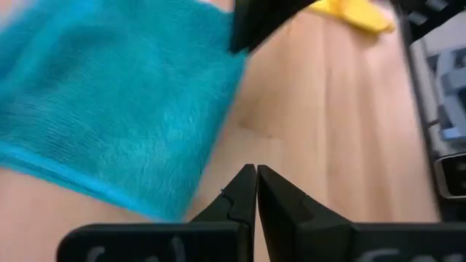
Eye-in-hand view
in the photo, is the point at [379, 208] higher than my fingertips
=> No.
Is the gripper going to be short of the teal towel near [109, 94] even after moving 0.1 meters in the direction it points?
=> No.
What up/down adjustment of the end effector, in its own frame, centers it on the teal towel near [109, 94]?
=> Up 0.026 meters.
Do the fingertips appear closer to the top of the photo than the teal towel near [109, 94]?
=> No.
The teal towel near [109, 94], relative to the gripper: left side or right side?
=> Left.
